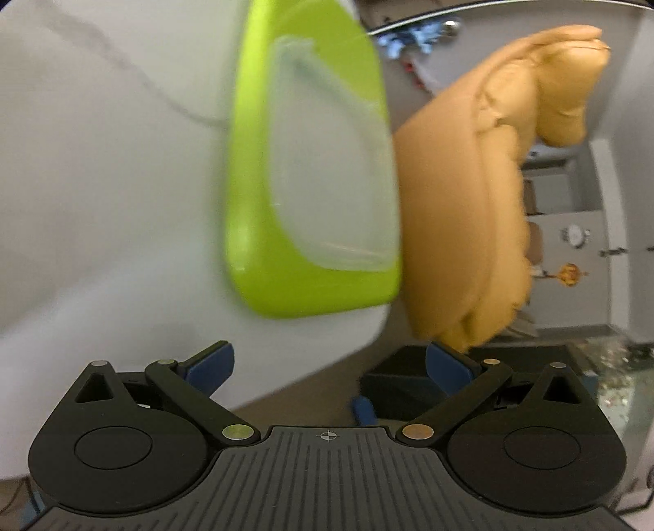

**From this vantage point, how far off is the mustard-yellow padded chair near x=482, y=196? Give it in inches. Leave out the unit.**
19.8

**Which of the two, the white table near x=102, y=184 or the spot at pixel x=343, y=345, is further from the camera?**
spot at pixel x=343, y=345

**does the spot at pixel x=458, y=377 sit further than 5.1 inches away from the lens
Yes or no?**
No

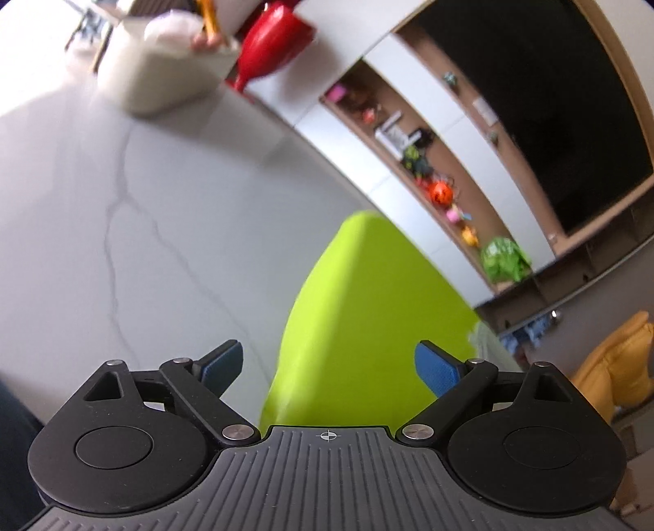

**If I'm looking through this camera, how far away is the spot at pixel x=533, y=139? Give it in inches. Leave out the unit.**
52.0

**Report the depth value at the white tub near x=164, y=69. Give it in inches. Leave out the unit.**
10.3

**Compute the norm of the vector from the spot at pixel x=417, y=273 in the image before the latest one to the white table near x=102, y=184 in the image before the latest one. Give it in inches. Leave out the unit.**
22.5

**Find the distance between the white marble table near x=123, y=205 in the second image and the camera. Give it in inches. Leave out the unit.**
10.6

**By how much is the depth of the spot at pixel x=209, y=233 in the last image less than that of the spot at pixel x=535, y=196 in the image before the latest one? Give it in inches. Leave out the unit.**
177.7

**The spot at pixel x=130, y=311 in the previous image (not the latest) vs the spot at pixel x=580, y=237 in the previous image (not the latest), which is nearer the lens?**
spot at pixel x=130, y=311 in the previous image (not the latest)

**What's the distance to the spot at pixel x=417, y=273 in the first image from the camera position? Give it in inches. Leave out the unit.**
23.7

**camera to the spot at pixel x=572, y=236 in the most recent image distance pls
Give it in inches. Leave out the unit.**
59.8

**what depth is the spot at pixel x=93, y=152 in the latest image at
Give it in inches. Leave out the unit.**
10.4

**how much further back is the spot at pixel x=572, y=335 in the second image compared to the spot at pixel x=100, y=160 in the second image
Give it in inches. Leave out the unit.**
73.1

